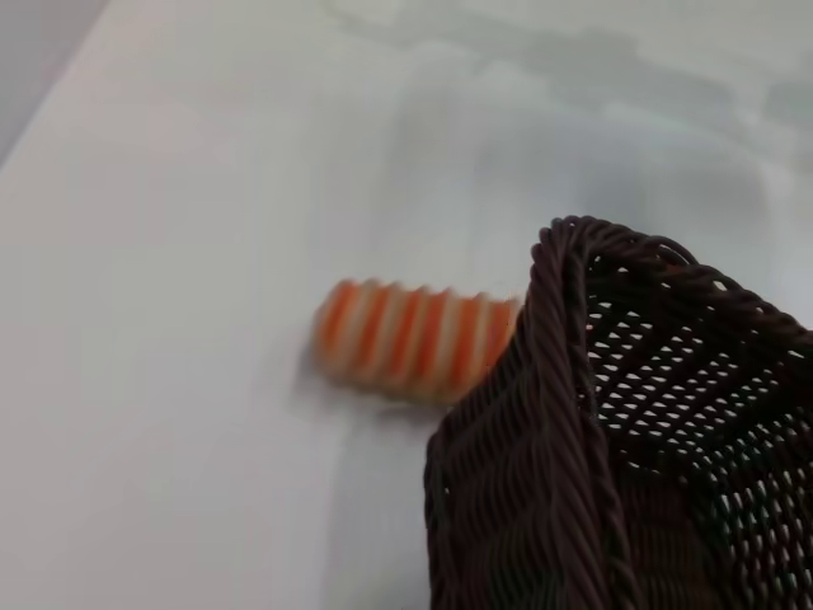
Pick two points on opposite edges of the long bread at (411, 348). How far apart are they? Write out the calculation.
Real span ≈ 6.8 cm
Endpoints: (405, 399), (419, 287)
Apparent span = √((419 − 405)² + (399 − 287)²) = 113 px
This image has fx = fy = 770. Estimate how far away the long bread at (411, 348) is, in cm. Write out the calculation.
Depth = focal length × real span / apparent span = 770 × 6.8 / 113 = 46.3 cm
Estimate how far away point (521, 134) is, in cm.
60.4
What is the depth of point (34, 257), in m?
0.49
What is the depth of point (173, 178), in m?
0.54
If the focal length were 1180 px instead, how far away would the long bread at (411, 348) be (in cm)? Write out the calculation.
Depth = focal length × real span / apparent span = 1180 × 6.8 / 113 = 71.0 cm
